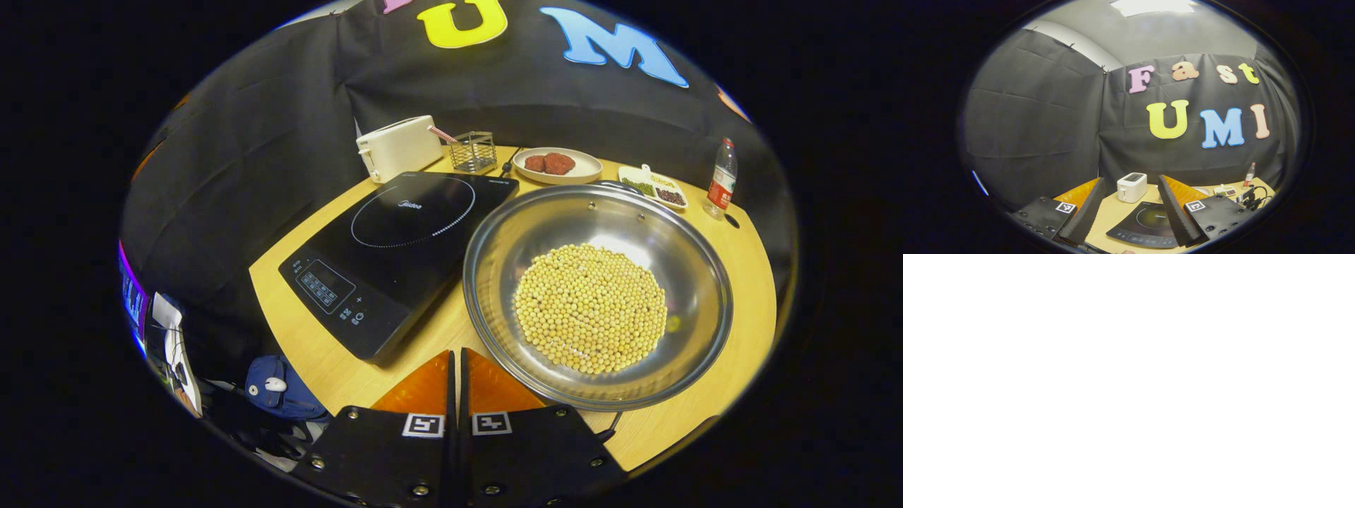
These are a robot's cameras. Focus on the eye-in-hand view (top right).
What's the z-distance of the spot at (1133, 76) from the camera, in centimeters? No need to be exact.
119 cm
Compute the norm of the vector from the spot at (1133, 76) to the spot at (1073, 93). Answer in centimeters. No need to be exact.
71 cm
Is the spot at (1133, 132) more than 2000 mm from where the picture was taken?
no
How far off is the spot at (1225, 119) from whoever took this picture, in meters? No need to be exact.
0.67 m
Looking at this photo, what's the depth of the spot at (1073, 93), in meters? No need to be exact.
0.95 m
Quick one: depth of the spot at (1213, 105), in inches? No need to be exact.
29 in
